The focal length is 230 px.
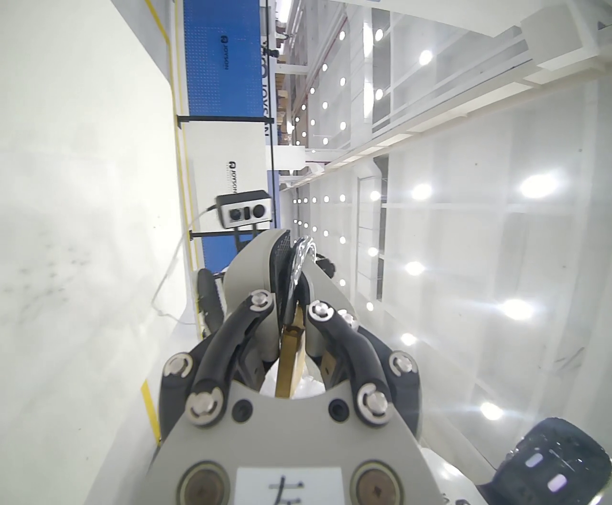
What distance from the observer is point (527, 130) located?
2.56 m

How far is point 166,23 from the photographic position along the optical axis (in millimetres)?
2356

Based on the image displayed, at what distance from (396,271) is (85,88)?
508.1cm

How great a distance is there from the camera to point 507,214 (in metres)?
2.92

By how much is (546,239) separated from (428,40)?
130.63 inches

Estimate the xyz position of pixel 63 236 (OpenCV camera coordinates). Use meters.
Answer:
(-0.241, -0.017, 0.221)

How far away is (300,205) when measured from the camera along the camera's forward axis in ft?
23.44

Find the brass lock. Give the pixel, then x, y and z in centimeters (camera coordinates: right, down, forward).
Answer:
(288, 358), at (-0.4, 4.9, 10.7)

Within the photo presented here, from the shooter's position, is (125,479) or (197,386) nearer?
(197,386)

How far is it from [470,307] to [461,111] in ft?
9.57

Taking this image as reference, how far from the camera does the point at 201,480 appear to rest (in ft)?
0.15

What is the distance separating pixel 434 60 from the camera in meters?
3.23

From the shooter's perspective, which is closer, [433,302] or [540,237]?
[540,237]

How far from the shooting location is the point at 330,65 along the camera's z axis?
539.9cm

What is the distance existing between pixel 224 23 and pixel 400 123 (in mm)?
2982

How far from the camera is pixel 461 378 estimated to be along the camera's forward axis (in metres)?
3.78

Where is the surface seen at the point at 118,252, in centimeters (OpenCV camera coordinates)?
(-26.2, -0.2, 32.5)

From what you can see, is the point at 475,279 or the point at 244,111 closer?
the point at 244,111
